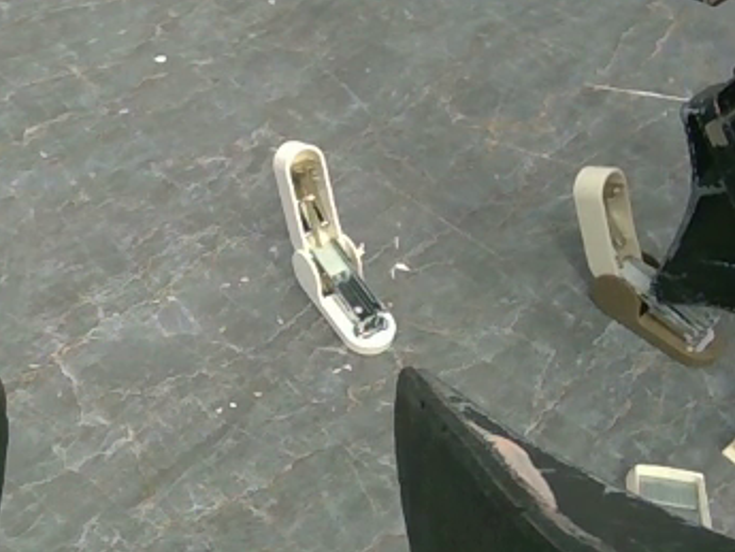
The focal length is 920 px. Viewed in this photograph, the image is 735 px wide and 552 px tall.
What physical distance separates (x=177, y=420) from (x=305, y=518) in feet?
0.251

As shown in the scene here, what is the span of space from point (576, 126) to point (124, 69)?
0.287 m

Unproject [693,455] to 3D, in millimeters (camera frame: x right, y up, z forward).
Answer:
(147, -83, 456)

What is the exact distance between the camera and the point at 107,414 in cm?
42.9

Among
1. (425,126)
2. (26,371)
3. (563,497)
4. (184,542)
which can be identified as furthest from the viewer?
(425,126)

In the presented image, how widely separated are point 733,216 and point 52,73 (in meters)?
0.406

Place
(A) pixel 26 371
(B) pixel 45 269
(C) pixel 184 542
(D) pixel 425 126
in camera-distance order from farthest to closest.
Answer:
(D) pixel 425 126 → (B) pixel 45 269 → (A) pixel 26 371 → (C) pixel 184 542

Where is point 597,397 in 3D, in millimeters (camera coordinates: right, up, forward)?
(108, -59, 469)

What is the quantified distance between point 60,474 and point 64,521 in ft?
0.076

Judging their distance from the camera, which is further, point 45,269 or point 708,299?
point 45,269

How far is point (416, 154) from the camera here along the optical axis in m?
0.563

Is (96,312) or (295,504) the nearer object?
(295,504)

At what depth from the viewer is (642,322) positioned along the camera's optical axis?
1.608 feet

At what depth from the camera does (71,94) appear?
0.566m

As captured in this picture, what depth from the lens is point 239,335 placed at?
1.531 feet

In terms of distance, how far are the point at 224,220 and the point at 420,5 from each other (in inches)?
9.49

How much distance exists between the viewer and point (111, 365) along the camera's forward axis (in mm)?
446

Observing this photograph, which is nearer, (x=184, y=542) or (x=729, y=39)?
(x=184, y=542)

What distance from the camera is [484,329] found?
0.487 metres

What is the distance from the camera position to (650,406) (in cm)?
47.0

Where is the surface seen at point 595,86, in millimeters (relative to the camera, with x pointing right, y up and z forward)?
(141, 121, 618)

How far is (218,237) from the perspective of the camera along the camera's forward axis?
506 mm

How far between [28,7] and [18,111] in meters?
0.111
